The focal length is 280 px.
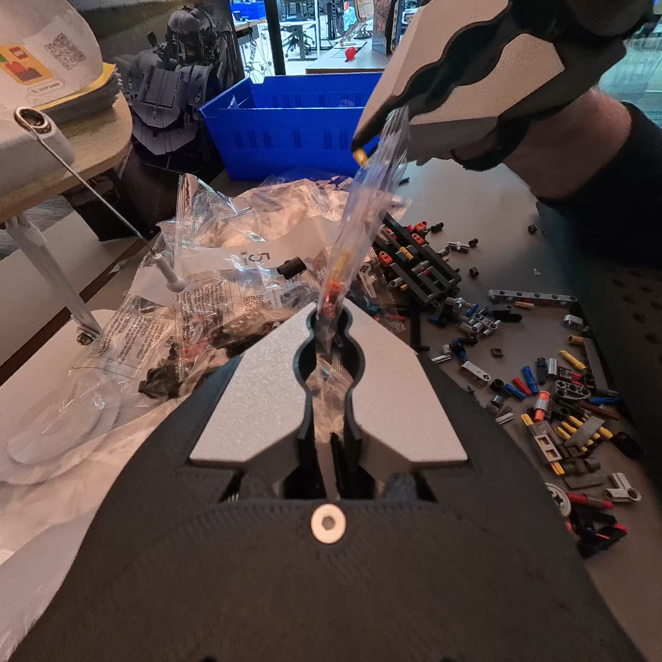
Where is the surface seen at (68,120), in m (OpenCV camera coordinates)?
(-0.142, -0.113, 0.150)

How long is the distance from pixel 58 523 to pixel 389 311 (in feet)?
0.94

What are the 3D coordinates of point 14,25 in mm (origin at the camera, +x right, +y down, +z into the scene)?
(-152, -146, 133)

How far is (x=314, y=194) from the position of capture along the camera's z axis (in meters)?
0.36

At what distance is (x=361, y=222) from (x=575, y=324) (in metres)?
0.27

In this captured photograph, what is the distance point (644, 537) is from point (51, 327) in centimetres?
50.3

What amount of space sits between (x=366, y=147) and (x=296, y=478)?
44.0 cm

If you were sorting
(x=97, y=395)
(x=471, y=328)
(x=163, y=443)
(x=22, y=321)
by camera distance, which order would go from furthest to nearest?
(x=22, y=321) → (x=471, y=328) → (x=97, y=395) → (x=163, y=443)

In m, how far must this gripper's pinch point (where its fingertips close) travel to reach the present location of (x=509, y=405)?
0.17

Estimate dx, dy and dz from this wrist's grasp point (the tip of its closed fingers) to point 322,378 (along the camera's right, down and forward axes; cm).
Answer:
(-0.7, 5.4, 7.8)

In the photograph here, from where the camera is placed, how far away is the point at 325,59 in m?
1.43

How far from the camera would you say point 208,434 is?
0.226 feet

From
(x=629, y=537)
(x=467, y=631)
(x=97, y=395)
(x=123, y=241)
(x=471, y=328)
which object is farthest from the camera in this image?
(x=123, y=241)

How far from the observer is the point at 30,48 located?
0.14 metres

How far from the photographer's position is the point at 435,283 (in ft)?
0.91

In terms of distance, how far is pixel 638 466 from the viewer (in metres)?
0.18

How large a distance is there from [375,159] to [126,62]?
1.342 ft

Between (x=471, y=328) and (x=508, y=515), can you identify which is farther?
(x=471, y=328)

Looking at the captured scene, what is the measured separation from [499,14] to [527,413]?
23.5cm

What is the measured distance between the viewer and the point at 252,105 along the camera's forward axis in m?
0.54

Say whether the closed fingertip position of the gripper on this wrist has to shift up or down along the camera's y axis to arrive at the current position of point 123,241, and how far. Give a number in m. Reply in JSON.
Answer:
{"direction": "up", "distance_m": 0.107}

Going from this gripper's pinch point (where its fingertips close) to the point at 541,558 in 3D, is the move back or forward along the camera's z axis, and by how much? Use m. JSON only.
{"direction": "back", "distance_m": 0.103}

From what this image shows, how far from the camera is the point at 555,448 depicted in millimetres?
184

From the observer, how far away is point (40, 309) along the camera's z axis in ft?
1.00

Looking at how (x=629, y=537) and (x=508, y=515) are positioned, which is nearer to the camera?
(x=508, y=515)

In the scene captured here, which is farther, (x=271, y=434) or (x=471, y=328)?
(x=471, y=328)

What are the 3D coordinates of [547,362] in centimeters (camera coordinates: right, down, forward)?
(18.0, 2.6, 23.2)
